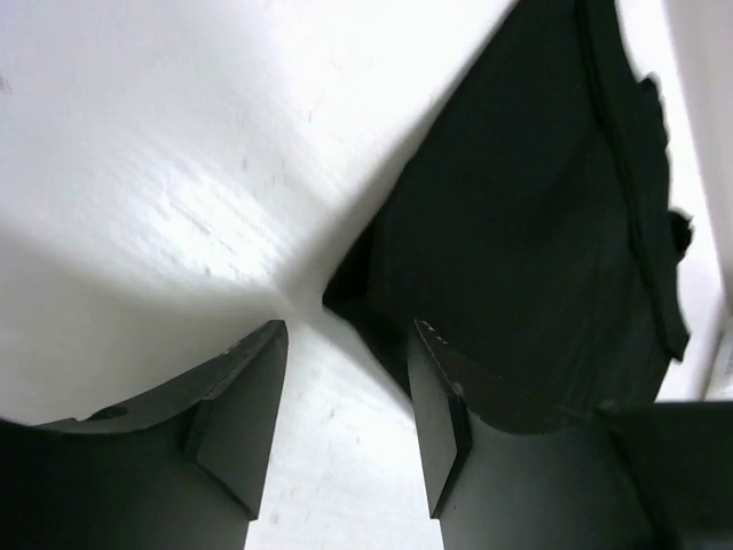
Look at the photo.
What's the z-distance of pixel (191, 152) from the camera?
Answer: Approx. 12.7 centimeters.
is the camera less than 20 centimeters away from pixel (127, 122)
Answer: Yep.
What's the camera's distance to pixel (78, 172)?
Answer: Approx. 11.0 centimeters.
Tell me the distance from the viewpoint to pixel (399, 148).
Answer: Approx. 17.8 centimeters.
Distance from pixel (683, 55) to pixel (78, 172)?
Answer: Approx. 45.7 centimeters.
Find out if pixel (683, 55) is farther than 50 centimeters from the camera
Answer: Nope.
